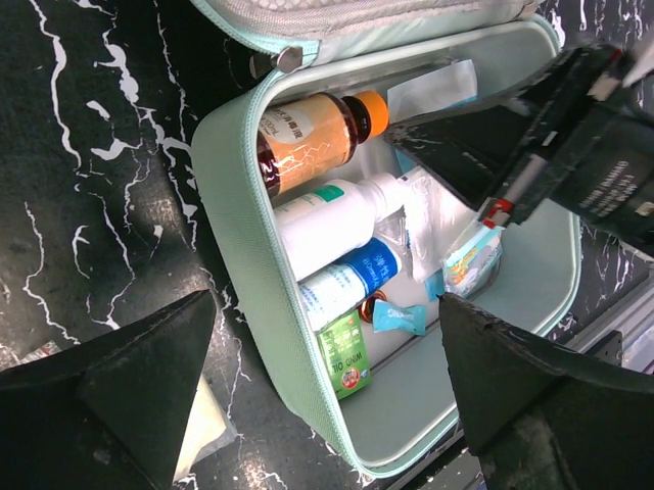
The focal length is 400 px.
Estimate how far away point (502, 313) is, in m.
0.330
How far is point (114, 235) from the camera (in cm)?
21.2
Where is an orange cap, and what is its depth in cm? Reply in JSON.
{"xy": [371, 99], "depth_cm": 24.2}
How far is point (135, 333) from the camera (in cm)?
9.9
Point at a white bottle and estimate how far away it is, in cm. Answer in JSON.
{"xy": [325, 224], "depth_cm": 22.6}
